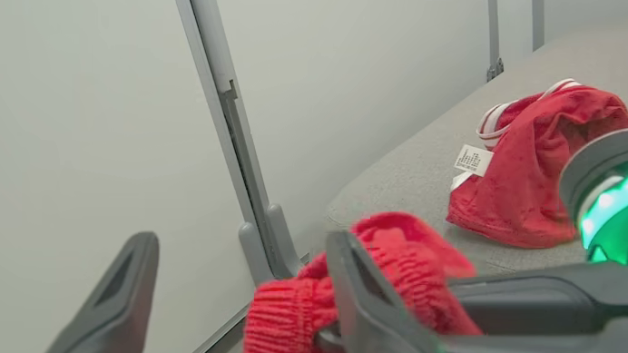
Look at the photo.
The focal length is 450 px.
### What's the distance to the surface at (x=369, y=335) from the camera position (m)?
about 0.075m

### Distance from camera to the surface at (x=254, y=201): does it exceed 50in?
no

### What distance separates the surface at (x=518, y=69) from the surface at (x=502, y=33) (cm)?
about 73.2cm

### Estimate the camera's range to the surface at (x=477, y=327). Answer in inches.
about 4.7in

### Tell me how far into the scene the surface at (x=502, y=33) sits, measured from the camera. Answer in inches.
about 60.9in

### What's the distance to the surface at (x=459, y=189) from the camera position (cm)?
about 47.5cm

